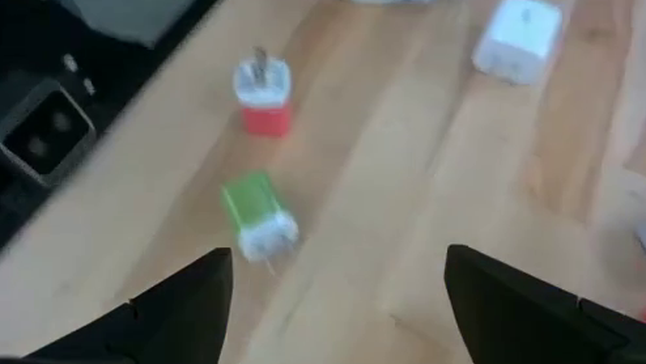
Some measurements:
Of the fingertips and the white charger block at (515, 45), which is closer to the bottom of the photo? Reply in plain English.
The fingertips are closer to the bottom edge than the white charger block at (515, 45).
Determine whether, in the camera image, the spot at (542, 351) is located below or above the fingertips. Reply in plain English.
In the camera image, the spot at (542, 351) is below the fingertips.
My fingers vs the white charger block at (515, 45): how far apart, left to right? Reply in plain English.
The left/right gap between the gripper fingers and the white charger block at (515, 45) measures 11.3 centimetres right.
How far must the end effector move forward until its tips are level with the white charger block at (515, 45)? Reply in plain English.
In the pointing direction, the distance still to close between the jaws and the white charger block at (515, 45) is 17.4 centimetres.
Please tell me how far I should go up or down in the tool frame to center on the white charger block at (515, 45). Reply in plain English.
On the wrist cam picture, the white charger block at (515, 45) is away from where the fingers aim, vertically, by 5.1 centimetres up.
